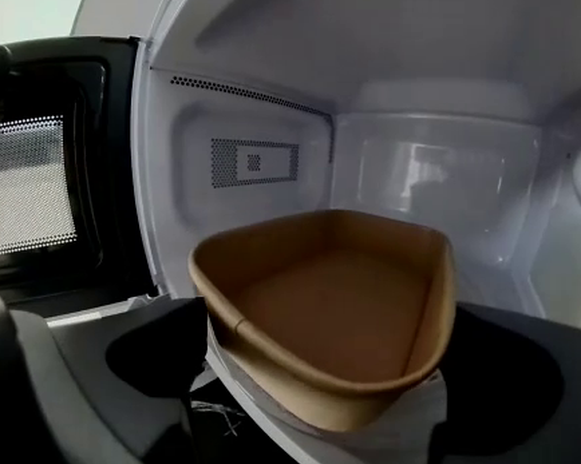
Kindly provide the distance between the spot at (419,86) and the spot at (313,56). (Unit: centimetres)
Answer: 11.6
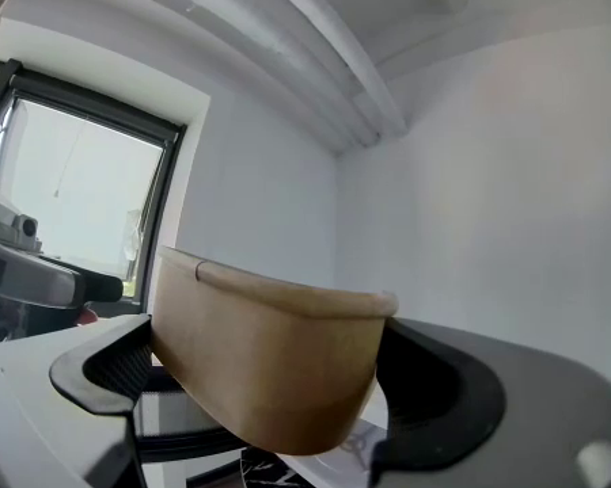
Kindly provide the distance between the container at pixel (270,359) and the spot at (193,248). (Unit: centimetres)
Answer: 66.2
